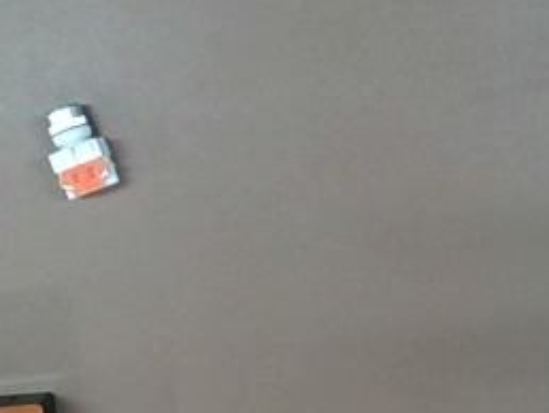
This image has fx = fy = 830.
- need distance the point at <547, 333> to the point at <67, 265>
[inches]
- About 14.5 in
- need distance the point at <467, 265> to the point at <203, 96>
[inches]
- About 9.1 in
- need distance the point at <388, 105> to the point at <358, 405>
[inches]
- About 9.0 in
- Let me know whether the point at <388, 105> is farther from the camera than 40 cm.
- Yes
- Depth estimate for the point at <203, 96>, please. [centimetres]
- About 60.7 cm
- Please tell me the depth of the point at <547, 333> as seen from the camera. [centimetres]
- About 62.0 cm
